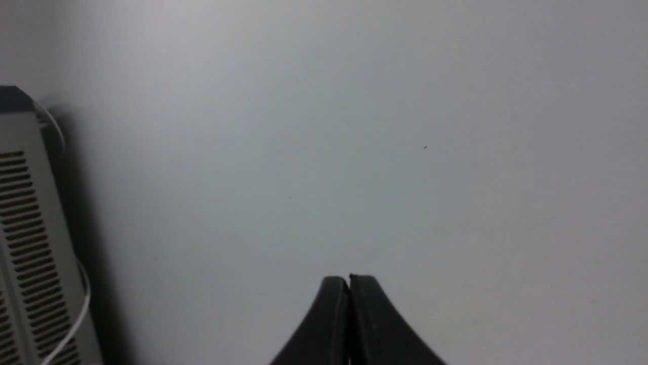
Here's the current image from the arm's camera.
- camera range to the spot at column 645, row 130: 45.6cm.
